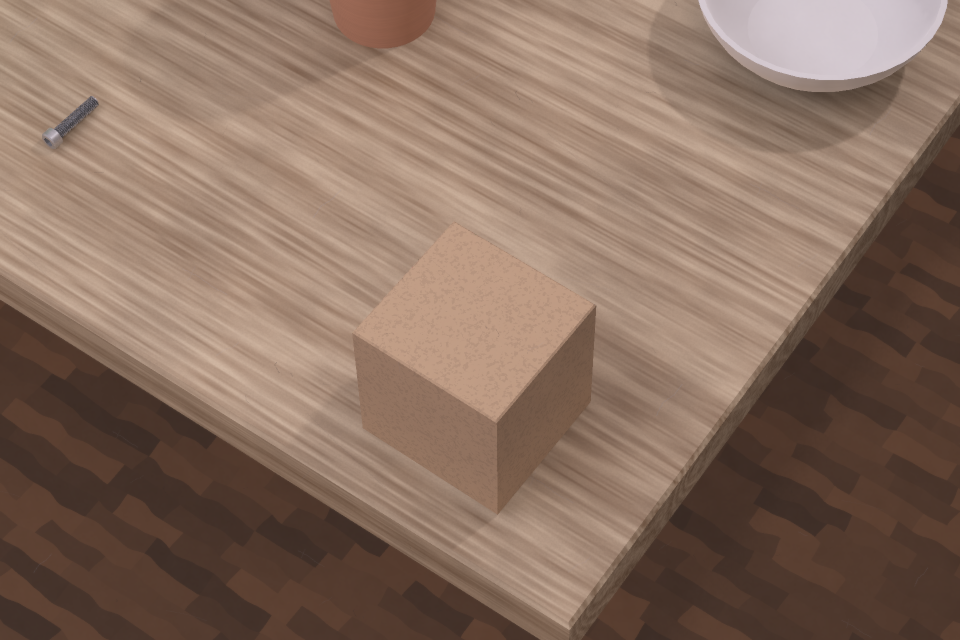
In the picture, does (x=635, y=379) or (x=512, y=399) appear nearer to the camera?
(x=512, y=399)

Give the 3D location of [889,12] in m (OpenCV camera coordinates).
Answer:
(0.198, -0.149, 1.050)

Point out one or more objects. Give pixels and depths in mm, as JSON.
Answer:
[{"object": "box", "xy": [475, 365], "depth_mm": 861}]

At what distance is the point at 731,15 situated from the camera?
41.25 inches

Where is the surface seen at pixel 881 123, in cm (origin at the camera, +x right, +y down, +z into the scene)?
(18.9, -9.3, 102.3)

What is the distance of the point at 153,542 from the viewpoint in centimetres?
170.7

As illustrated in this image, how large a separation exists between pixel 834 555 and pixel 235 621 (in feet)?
1.535

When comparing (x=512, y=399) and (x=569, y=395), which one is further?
(x=569, y=395)

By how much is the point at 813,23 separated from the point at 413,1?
195 mm

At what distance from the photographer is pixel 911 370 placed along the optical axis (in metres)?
1.786

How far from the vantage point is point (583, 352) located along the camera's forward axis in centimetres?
89.5

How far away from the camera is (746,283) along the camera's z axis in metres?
0.974

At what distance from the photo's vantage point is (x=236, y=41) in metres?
1.056

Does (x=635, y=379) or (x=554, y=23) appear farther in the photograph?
(x=554, y=23)

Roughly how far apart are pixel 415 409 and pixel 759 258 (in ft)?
0.628

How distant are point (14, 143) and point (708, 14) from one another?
0.332m

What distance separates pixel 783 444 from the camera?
1749 mm

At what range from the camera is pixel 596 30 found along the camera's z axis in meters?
1.057
